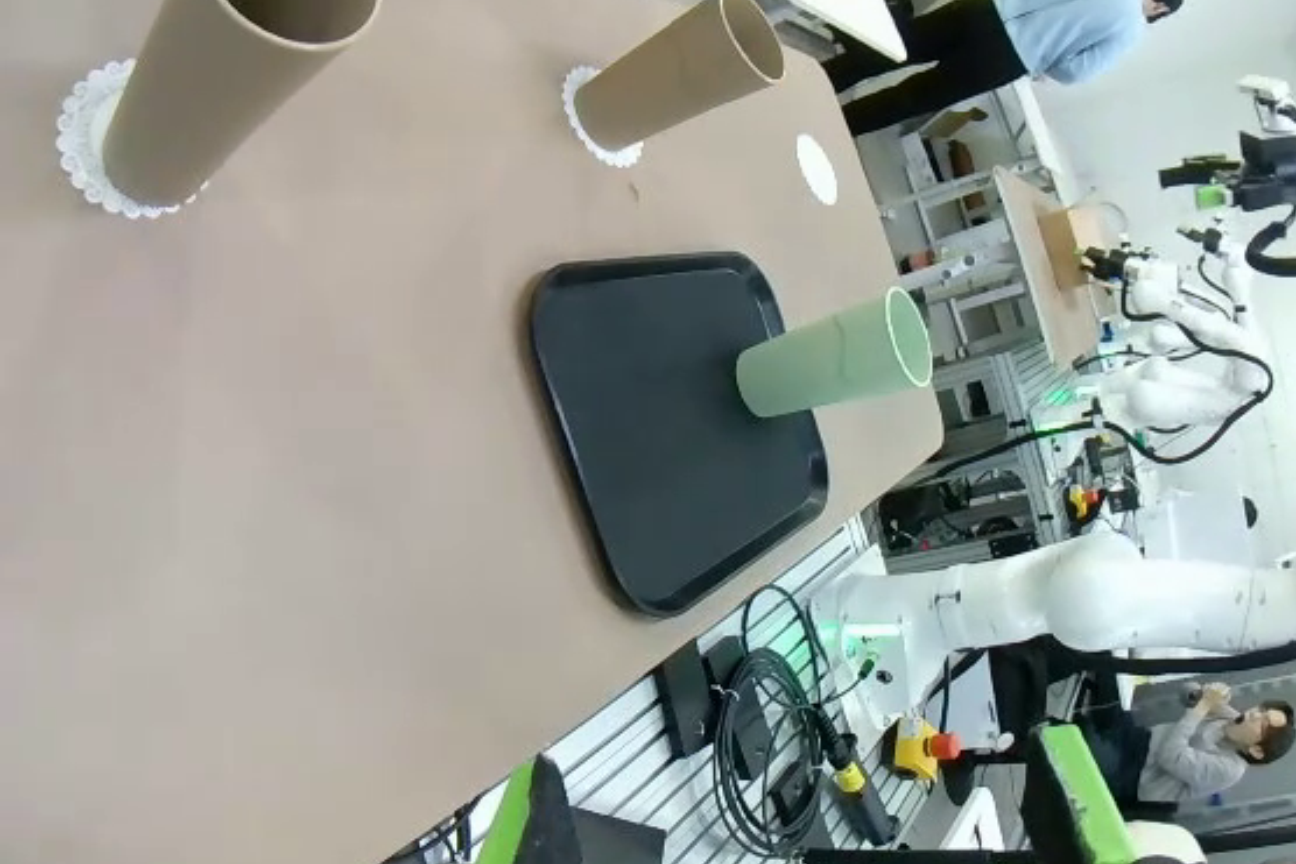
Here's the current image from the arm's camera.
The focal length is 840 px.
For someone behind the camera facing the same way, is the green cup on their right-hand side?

yes

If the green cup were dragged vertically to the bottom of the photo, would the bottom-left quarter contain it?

no

